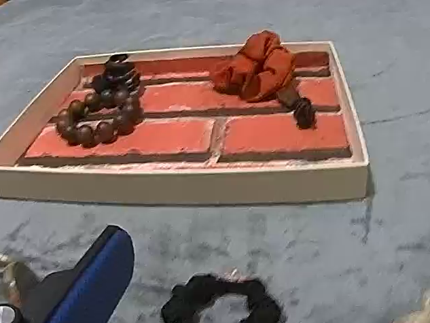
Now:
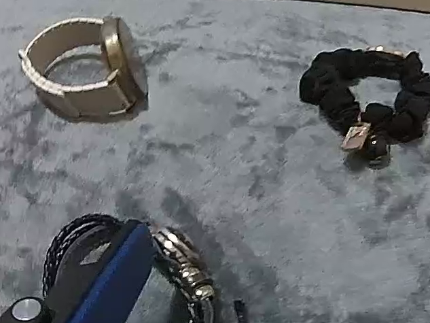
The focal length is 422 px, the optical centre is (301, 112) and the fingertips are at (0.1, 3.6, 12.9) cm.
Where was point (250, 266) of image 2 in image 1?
out of view
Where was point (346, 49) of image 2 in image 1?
[200, 276]
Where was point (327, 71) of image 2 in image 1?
[177, 310]
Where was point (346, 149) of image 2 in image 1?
out of view
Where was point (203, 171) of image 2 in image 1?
out of view
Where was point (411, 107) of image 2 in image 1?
out of view
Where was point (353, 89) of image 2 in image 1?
[207, 313]
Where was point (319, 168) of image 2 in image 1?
out of view
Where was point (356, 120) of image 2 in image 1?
out of view
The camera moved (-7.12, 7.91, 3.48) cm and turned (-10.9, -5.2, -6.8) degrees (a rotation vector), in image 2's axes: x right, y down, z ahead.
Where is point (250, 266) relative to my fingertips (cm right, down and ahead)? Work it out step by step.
In image 1: out of view, so can't triangulate
Depth ≈ 14.4 cm
Right of the camera ≈ -1.8 cm
Down from the camera ≈ 5.6 cm
From the fingertips = (right, down, depth) - fingertips = (-1.8, 5.6, 14.4) - (0.1, 3.6, 12.9) = (-1.9, 2.0, 1.5) cm
If I closed now, would that point be between the fingertips? no
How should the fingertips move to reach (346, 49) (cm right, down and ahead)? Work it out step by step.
In image 1: (200, 276)
Lens distortion: too large to triangulate
Depth ≈ 22.1 cm
Right of the camera = (x - centre x) × depth / focal length = (346 - 301) × 22.1 / 422 = 2.4 cm
Down from the camera = (y - centre y) × depth / focal length = (49 - 112) × 22.1 / 422 = -3.3 cm
From the fingertips = (right, down, depth) - fingertips = (2.4, -3.3, 22.1) - (0.1, 3.6, 12.9) = (2.3, -6.9, 9.2) cm
If I closed now, would that point be between the fingertips? no
